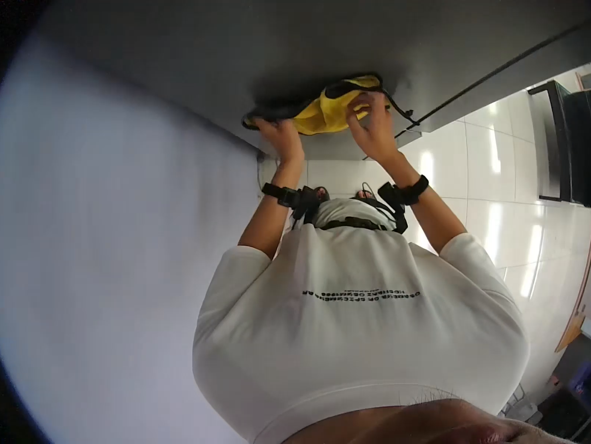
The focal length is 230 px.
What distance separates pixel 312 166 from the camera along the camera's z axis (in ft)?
4.954

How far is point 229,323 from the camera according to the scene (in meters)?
0.243

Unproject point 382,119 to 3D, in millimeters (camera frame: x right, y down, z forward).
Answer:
(137, -168, 322)

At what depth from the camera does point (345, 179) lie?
1605 mm

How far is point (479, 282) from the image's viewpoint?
0.233 metres

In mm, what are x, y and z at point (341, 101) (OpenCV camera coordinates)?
(76, -210, 349)

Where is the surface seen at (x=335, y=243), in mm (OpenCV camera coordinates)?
(70, 38, 394)

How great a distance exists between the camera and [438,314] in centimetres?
19.8

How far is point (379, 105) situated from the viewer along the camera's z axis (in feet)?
1.007

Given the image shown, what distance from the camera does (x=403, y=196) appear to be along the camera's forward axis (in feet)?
1.265

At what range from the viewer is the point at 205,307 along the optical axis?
0.286 meters

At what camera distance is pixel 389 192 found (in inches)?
16.11
